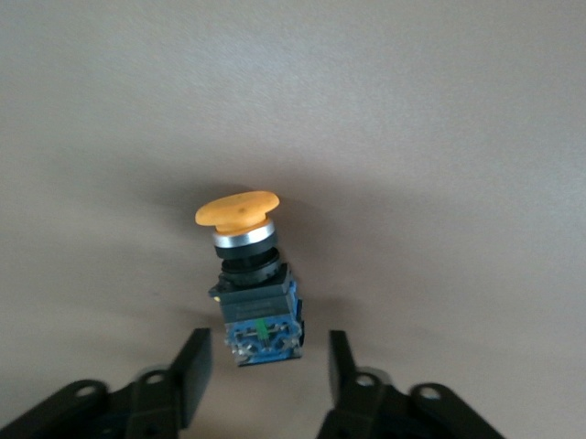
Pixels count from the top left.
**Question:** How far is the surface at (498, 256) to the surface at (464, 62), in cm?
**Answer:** 10.2

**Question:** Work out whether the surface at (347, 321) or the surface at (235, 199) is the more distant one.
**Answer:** surface at (347, 321)

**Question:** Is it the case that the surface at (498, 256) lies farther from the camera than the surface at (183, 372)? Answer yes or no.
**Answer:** Yes

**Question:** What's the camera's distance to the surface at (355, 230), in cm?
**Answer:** 18.6

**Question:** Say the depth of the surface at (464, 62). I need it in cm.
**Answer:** 16.9

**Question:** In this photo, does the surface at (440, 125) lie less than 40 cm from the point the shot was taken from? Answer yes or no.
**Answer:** Yes

